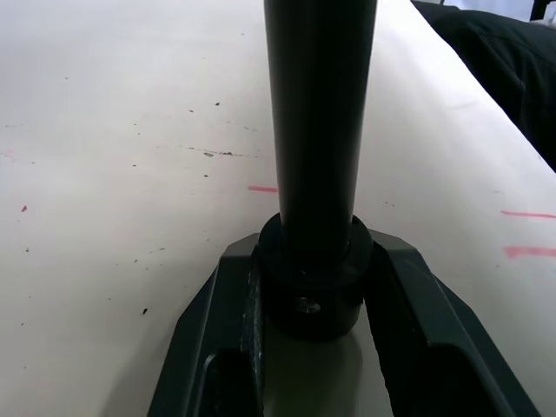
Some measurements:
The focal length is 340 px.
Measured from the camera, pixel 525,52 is 0.494 m away.
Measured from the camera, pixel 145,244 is 0.111 m away.
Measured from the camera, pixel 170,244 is 0.112 m away.
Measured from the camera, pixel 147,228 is 0.116 m away.
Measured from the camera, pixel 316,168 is 0.061 m away.
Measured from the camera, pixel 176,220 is 0.120 m away.
